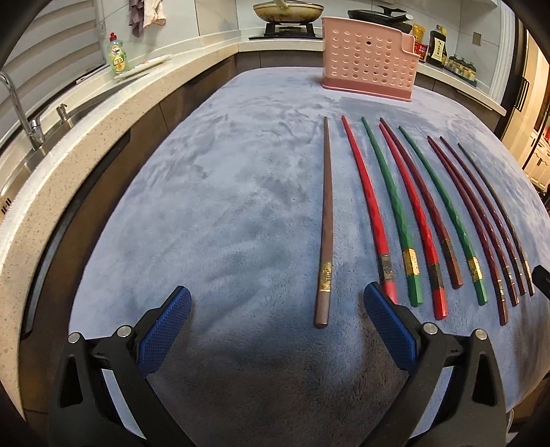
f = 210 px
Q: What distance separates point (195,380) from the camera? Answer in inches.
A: 3.5 in.
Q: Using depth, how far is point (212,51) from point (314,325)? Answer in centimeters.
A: 63.0 cm.
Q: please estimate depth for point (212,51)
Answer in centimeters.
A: 41.0 cm.
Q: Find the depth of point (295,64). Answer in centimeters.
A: 60.9 cm.
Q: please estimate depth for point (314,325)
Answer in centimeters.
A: 10.6 cm.
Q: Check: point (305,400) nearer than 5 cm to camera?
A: No.
